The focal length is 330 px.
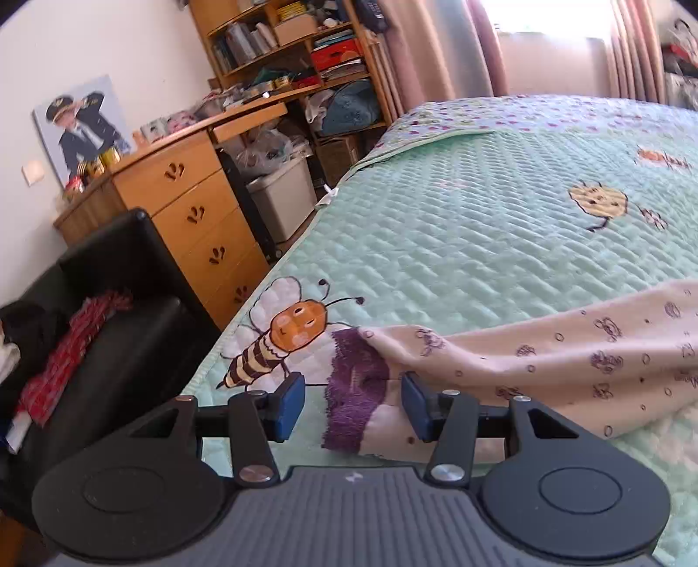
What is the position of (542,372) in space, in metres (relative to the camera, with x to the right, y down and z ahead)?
(0.088, 0.033, 0.131)

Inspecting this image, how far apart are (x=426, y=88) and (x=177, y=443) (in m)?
2.135

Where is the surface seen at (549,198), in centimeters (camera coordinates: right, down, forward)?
(20.6, -10.8, 28.5)

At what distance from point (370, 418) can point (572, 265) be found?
7.11 inches

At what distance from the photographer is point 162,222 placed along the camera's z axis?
0.783 meters

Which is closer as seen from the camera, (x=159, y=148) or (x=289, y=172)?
(x=159, y=148)

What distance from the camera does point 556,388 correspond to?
12.9 cm

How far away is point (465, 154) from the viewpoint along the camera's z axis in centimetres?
45.9

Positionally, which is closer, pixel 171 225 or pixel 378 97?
pixel 171 225

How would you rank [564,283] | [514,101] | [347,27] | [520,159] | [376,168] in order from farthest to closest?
[347,27], [514,101], [376,168], [520,159], [564,283]

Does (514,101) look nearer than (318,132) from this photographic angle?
Yes

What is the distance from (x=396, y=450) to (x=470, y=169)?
385 mm

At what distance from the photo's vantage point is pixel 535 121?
2.063 feet

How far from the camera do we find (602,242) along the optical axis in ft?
0.685

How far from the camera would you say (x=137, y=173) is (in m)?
0.691

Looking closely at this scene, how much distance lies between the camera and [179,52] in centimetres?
129.8

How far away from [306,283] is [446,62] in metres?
2.020

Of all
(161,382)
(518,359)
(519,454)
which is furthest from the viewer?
(161,382)

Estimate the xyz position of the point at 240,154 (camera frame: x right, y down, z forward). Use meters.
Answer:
(-0.619, -0.805, 1.580)

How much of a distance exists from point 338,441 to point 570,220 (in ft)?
0.885

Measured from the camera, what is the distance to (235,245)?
1.082 m

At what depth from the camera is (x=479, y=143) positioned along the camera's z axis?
1.623 feet

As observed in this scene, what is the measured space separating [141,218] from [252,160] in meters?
1.191
